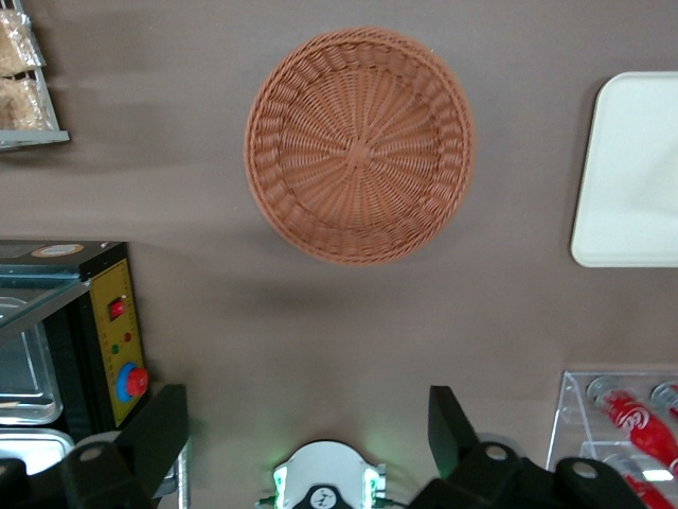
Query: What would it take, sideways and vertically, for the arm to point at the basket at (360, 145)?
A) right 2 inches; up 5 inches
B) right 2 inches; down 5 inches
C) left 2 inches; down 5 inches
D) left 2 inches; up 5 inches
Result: A
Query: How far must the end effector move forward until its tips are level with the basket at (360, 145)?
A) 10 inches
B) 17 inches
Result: B
